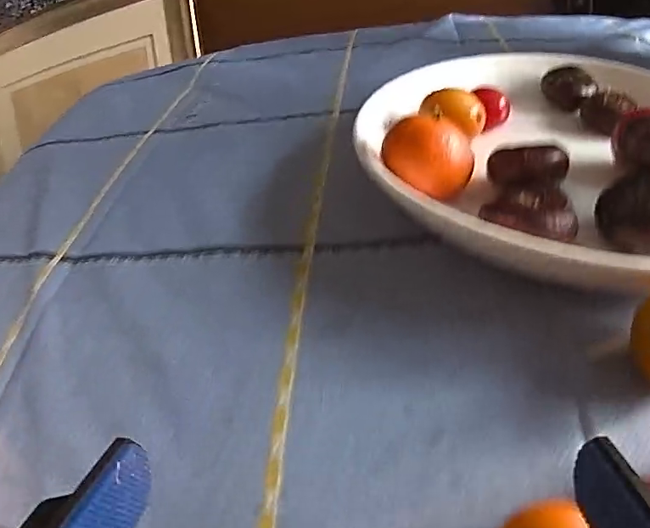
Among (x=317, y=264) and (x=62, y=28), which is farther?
(x=62, y=28)

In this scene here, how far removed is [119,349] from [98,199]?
0.503 ft

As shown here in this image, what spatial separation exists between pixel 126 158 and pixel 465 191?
260 mm

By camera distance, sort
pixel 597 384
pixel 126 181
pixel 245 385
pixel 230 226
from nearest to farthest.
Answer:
pixel 597 384
pixel 245 385
pixel 230 226
pixel 126 181

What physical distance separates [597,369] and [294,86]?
0.358m

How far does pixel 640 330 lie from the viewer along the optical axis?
15.7 cm

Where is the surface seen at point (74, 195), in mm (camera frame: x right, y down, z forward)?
(-183, -52, 347)

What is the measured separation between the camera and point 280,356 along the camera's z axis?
206mm

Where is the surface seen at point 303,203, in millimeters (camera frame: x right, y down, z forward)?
(-12, -34, 290)

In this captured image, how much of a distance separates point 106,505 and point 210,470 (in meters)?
0.085

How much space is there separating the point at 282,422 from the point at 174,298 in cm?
9.4

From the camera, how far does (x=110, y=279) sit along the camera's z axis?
0.867 ft

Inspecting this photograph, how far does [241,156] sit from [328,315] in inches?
6.71

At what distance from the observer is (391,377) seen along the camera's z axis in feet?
0.621

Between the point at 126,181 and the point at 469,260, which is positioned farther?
the point at 126,181

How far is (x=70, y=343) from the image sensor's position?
9.09 inches

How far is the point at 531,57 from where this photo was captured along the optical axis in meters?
0.348

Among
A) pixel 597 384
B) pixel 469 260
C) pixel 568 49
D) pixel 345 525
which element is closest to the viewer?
pixel 345 525

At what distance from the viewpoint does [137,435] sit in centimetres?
18.5

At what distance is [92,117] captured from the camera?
476 mm

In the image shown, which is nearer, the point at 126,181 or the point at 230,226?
the point at 230,226

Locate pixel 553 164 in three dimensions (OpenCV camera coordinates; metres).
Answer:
(0.107, -0.048, 0.227)

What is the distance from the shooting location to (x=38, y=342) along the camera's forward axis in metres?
0.235
